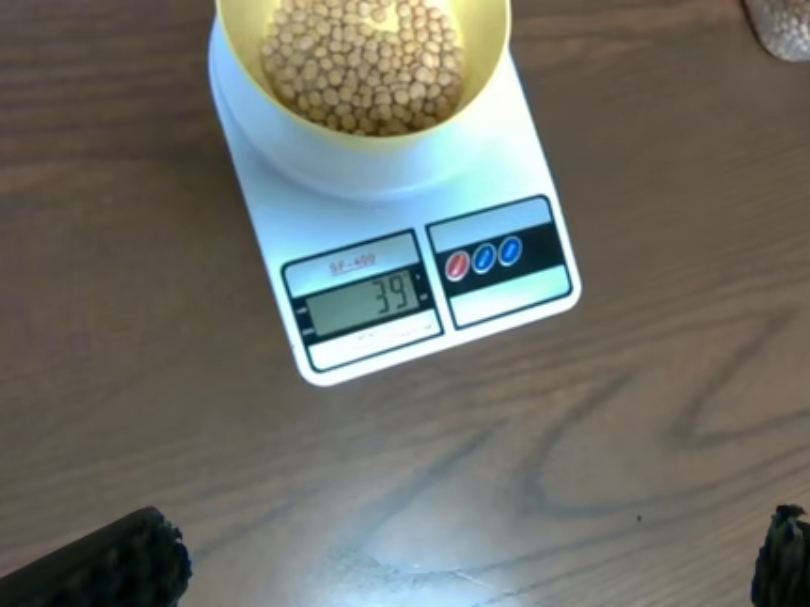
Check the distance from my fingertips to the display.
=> Approximately 8.6 in
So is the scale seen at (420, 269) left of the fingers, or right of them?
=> Left
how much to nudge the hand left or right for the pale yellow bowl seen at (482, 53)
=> Right by 0.1 in
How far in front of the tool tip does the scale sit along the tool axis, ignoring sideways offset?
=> Approximately 8.7 in
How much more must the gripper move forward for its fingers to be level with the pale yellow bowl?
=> Approximately 9.4 in
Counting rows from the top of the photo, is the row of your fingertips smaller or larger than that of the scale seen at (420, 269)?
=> Larger
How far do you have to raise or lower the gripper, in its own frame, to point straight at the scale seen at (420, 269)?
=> Down by 1.3 in
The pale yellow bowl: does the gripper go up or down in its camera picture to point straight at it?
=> Up
